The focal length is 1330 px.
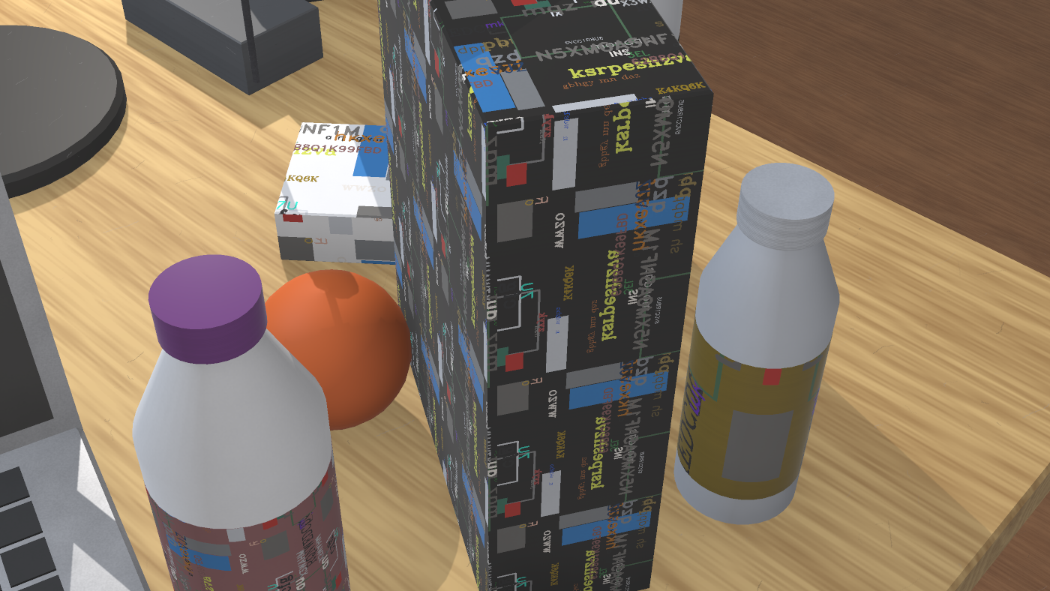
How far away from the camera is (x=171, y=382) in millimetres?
365

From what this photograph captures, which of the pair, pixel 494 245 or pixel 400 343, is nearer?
pixel 494 245

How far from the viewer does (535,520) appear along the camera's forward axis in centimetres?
44.0

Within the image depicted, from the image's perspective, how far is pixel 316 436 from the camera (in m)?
0.385

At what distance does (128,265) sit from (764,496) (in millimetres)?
310

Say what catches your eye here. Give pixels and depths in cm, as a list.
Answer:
- bottle (758, 349): 44.6 cm

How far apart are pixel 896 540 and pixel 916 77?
1952mm

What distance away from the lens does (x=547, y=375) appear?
395mm

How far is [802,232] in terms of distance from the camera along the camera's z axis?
0.423 meters

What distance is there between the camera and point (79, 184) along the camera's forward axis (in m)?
0.659

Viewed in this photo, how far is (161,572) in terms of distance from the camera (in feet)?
1.604

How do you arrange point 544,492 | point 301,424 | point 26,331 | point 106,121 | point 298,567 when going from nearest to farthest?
point 301,424 < point 298,567 < point 544,492 < point 26,331 < point 106,121

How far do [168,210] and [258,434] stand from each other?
304 mm

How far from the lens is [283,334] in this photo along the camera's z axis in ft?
1.648

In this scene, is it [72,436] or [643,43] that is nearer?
[643,43]

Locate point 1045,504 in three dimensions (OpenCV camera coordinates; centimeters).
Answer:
(63.4, 25.5, 162.2)

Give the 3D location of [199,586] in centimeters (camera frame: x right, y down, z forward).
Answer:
(-9.9, 8.9, 40.5)

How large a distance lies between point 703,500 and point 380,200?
0.206 metres
